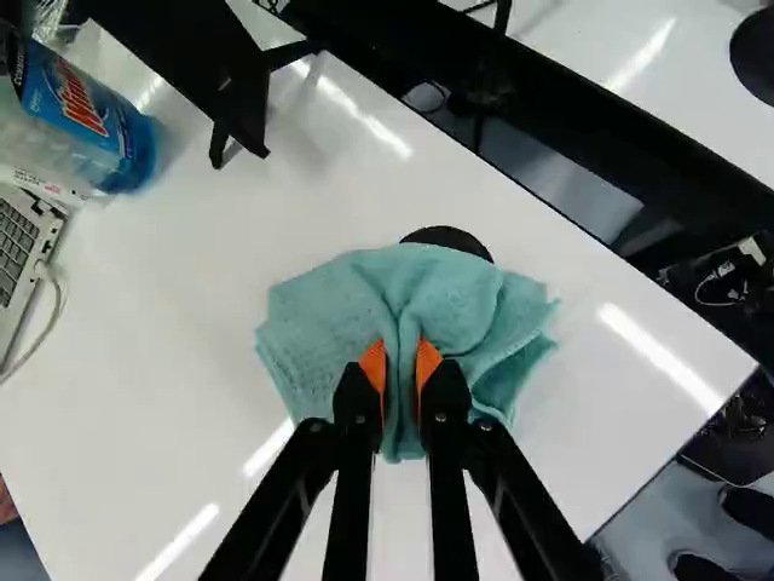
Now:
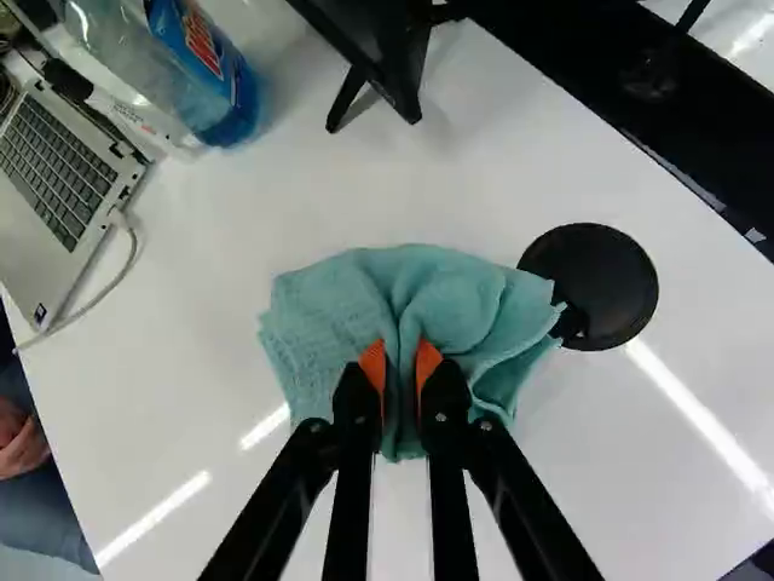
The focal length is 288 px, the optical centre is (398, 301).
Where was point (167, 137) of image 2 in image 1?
[73, 192]
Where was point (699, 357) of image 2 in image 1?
hidden
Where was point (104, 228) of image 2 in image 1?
[33, 281]
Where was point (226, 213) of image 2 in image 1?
[134, 254]
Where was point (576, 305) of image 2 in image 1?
hidden
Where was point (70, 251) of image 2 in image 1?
[5, 306]
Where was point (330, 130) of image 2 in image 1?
[216, 166]
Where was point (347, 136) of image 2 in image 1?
[231, 169]
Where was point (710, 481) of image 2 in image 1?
[559, 446]
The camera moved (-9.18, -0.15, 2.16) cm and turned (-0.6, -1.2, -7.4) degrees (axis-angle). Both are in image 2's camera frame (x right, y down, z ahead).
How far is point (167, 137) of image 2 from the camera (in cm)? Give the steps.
Same point in image 1: (73, 192)
Lens distortion: too large to triangulate
Estimated depth ≈ 26.7 cm
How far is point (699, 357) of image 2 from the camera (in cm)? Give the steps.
Same point in image 1: hidden, so can't triangulate
Estimated depth ≈ 17.6 cm
